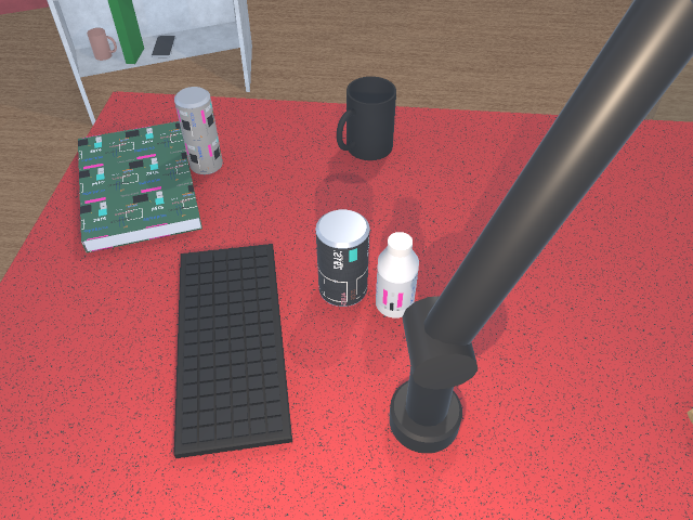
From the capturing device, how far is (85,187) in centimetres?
96.7

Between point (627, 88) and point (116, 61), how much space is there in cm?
246.5

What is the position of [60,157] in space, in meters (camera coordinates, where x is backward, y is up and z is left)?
(-2.117, 0.341, 0.954)

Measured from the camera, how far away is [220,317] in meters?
0.81

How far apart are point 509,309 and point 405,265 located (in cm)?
17.3

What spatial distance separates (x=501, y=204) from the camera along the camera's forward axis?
1.609ft

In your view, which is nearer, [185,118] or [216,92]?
[185,118]

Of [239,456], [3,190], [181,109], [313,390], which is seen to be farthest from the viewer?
[3,190]

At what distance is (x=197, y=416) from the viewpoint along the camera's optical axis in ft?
2.38

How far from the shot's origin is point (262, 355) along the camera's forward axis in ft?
2.55

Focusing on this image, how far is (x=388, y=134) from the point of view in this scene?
1.02m

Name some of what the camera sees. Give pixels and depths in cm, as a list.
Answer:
- keyboard (230,353): 78.0 cm
- can (342,257): 76.8 cm
- book (135,186): 96.9 cm

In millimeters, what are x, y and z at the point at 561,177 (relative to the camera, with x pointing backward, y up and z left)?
(-438, 57, -148)

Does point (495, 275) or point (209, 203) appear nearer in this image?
point (495, 275)

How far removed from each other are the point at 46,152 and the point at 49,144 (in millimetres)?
41

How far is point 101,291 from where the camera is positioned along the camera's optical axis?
2.832ft

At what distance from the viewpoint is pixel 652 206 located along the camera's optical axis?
0.97 meters

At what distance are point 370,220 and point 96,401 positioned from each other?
0.45 metres
